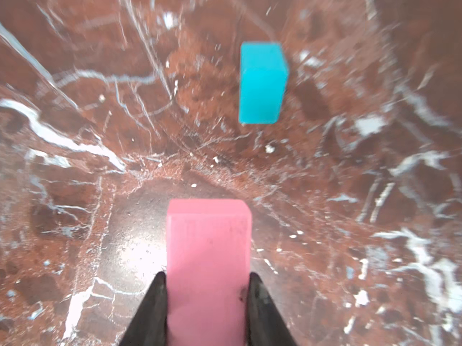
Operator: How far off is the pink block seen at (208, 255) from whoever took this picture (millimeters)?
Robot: Around 80 mm.
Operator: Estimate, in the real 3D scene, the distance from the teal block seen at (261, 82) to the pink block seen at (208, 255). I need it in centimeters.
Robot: Around 12.0 cm.
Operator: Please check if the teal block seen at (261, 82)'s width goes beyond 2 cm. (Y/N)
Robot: Y.
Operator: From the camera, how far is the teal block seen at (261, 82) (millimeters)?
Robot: Around 167 mm.
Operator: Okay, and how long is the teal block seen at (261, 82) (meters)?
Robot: Around 0.058 m.
